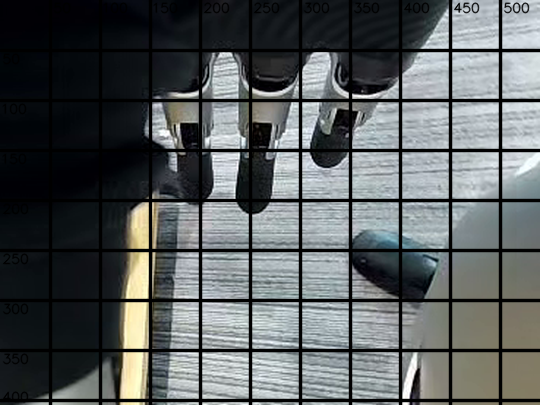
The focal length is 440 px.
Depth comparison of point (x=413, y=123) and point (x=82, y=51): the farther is point (x=413, y=123).
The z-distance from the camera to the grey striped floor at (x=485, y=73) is 57 cm.
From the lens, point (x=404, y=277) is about 53 cm away.
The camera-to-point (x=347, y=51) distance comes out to 9 cm.
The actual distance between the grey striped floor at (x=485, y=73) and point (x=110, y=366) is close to 61 cm.
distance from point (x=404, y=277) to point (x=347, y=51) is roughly 48 cm
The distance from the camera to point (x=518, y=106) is 56 cm.
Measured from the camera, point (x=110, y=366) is 6 cm away.
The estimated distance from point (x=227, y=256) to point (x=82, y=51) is 58 cm.
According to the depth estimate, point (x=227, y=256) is 62 cm from the camera.
